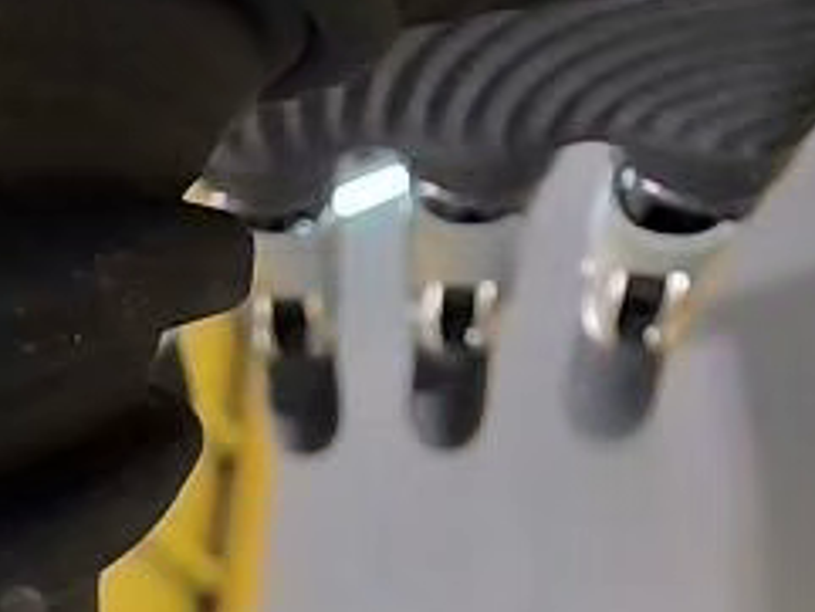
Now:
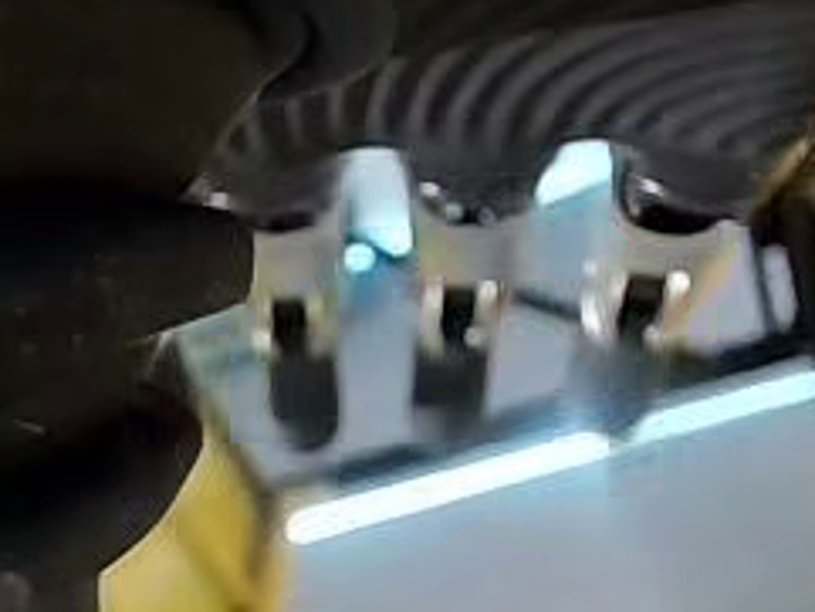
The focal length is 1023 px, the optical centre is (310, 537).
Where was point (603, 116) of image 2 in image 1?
on the gripper
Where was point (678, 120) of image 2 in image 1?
on the gripper
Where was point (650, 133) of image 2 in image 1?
on the gripper
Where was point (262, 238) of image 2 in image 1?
on the gripper
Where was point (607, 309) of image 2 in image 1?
on the gripper
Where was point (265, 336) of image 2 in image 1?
on the gripper
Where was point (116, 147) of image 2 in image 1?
on the gripper
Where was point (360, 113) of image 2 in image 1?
on the gripper
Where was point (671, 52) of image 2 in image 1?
on the gripper
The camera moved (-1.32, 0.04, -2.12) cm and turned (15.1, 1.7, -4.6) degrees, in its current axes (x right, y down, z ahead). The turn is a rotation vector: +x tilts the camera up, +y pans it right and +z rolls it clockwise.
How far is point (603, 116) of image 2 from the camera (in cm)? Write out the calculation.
Same point in image 1: it moves with the camera, so can't triangulate
Depth by eye ≈ 10.6 cm
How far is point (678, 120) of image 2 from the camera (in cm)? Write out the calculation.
Same point in image 1: it moves with the camera, so can't triangulate
Depth by eye ≈ 10.7 cm
